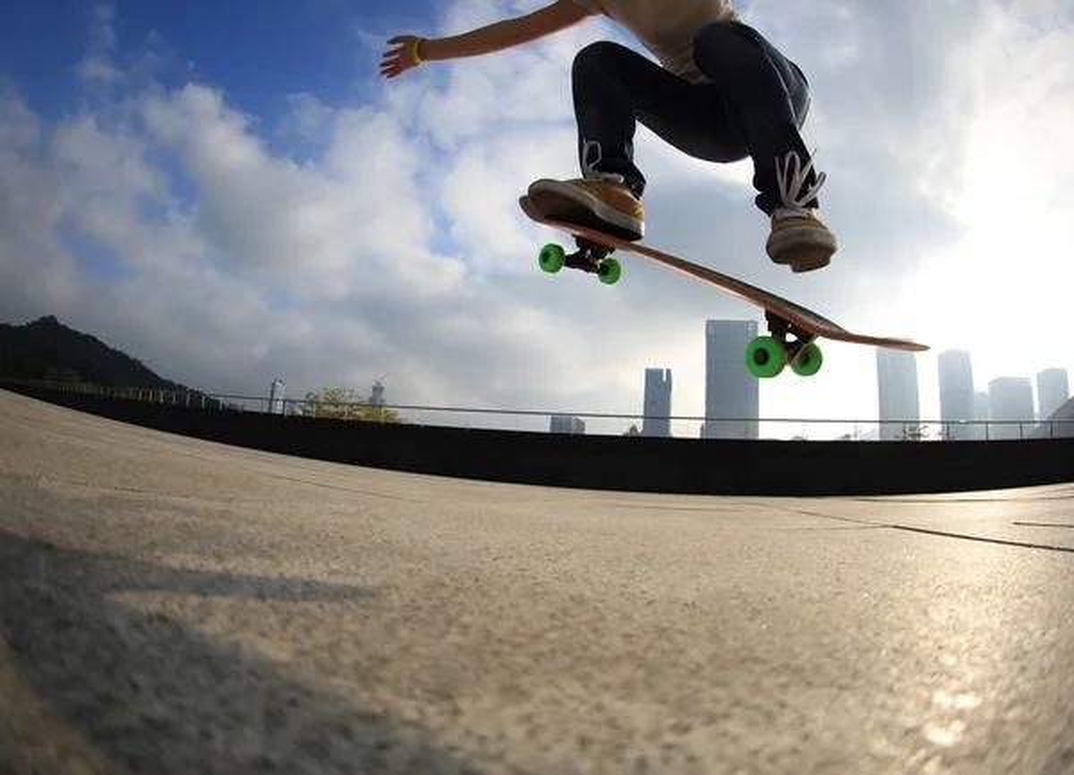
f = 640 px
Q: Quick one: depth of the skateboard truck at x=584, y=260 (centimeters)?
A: around 132 cm
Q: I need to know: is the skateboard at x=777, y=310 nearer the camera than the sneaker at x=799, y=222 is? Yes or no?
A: no
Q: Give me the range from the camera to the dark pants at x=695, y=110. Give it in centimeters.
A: around 118 cm
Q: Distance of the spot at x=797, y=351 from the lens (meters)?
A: around 1.19 m
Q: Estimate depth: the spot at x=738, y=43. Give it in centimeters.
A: around 98 cm
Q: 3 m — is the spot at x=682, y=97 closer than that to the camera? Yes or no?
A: yes
